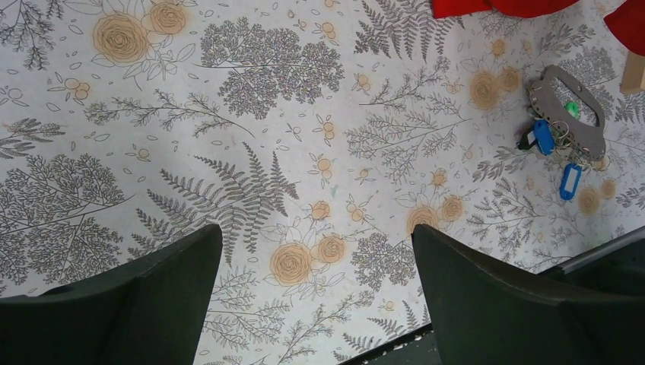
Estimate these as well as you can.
How far in front of the tool tip does the blue tag at 572,170 sit along the gripper's axis, ignoring sideways offset? No need to be exact. Write numbers in words.
Twenty centimetres.
How far across, left or right, is the blue tag at 572,170 from the jaws? No need to be exact. Write numbers in words.
Thirty-two centimetres to the right.
